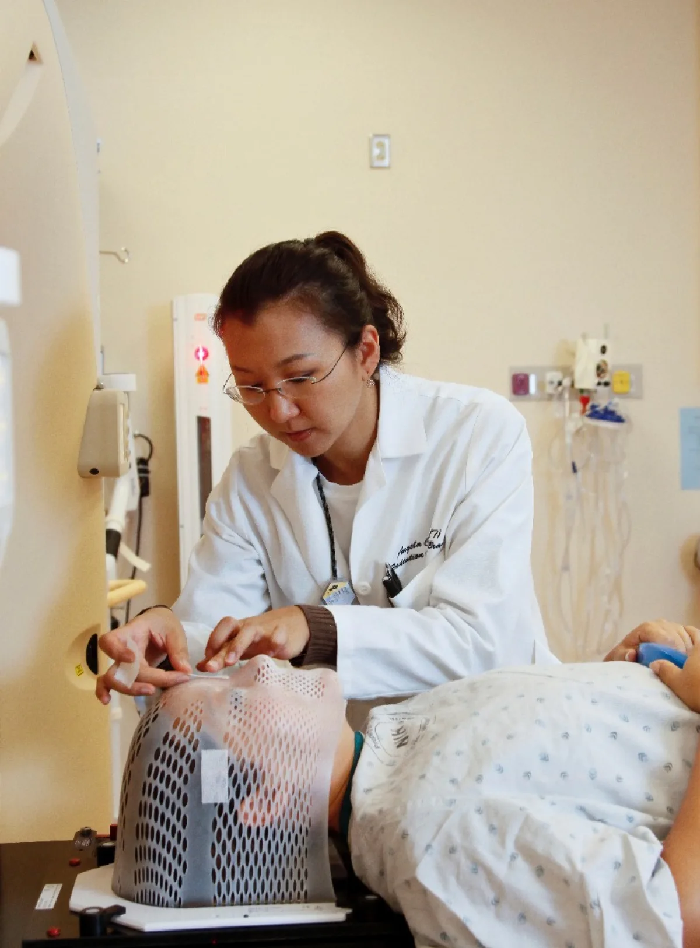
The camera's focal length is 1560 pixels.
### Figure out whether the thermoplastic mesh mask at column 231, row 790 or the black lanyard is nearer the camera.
the thermoplastic mesh mask

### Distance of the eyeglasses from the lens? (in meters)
around 1.80 m

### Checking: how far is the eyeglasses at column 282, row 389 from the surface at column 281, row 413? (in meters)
around 0.03 m

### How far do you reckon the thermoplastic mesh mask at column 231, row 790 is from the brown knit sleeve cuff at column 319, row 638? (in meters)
around 0.29 m

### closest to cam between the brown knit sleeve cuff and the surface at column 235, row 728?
the surface at column 235, row 728

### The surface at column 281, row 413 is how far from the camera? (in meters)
around 1.80 m

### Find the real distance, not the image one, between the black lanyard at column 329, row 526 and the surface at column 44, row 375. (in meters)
around 0.43 m

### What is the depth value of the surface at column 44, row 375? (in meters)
around 1.70 m

